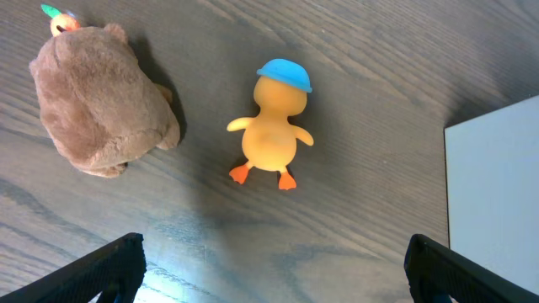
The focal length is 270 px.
Q: To crop this photo so the blue cap seen at column 280, row 70 stays in but the brown plush is cut off, which side should I trim from, left or right?
A: Left
Q: Which is less likely to get stuck when fed through a small hole, the brown plush or the blue cap seen at column 280, row 70?
A: The blue cap
Q: Explaining to a person looking back at the camera: is the brown plush on their left or right relative to the blue cap seen at column 280, row 70?
A: Right
Q: Does the brown plush need a smaller clear spot on the shelf than the blue cap seen at column 280, row 70 before the robot sets it down?
A: No
